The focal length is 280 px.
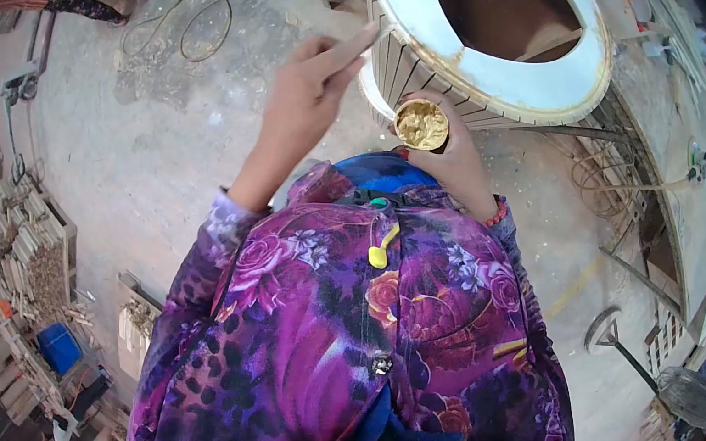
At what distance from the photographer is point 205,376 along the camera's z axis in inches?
5.30

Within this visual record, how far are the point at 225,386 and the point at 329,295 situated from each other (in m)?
0.09

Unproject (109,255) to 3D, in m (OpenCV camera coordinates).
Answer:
(-1.664, 0.200, 1.398)

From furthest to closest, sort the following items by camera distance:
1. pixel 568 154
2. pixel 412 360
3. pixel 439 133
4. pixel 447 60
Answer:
pixel 568 154
pixel 439 133
pixel 447 60
pixel 412 360

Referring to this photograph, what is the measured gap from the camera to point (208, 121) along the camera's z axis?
1134 mm

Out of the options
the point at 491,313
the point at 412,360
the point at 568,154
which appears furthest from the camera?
the point at 568,154

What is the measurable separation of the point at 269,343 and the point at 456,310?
11.9 centimetres

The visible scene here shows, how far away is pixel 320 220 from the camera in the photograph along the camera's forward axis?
213 mm

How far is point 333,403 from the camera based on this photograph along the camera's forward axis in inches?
5.18

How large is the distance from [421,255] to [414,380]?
8.4cm

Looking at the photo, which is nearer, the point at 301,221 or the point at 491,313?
the point at 491,313

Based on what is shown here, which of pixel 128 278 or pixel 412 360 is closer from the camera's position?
pixel 412 360

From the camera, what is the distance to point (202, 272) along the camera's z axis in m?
0.26

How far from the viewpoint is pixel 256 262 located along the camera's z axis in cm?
19.0

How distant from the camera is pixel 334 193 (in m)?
0.31

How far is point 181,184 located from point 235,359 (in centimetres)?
131.6

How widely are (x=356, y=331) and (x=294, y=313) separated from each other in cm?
3.9

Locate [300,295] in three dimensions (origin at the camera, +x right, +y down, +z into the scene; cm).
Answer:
(-3.2, 4.6, 16.8)

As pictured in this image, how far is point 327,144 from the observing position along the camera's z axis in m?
1.18

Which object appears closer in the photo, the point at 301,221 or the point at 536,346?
the point at 301,221

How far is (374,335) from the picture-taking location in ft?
0.52

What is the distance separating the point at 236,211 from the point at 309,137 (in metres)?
0.10

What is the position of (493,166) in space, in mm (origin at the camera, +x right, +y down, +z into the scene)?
(633, -251, 1153)
